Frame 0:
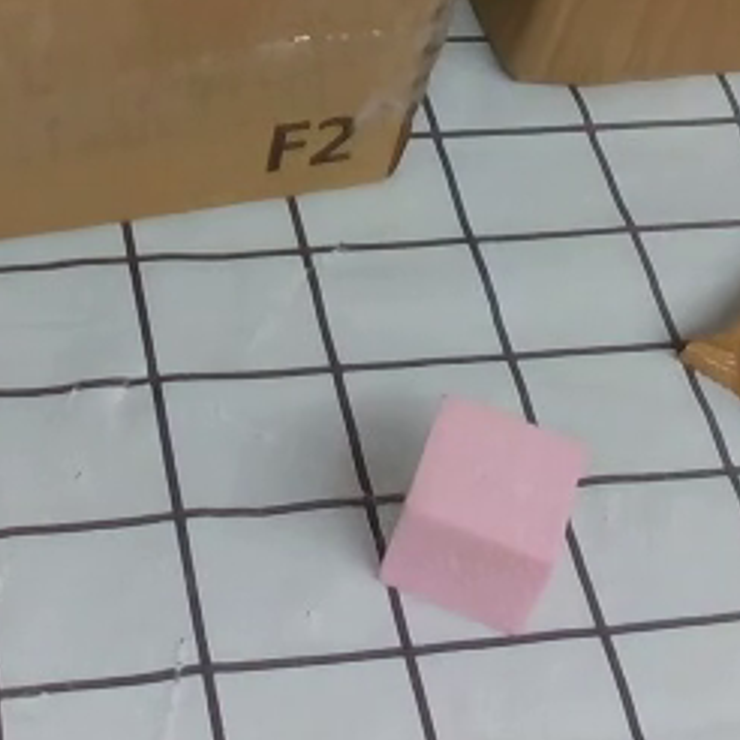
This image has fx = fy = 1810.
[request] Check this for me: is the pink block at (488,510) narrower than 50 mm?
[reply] Yes.
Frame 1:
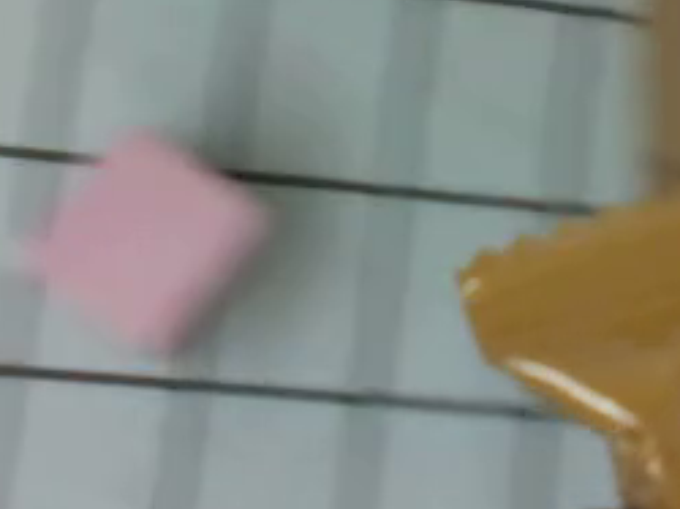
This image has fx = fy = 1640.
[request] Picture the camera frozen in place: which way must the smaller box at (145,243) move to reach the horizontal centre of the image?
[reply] Right.
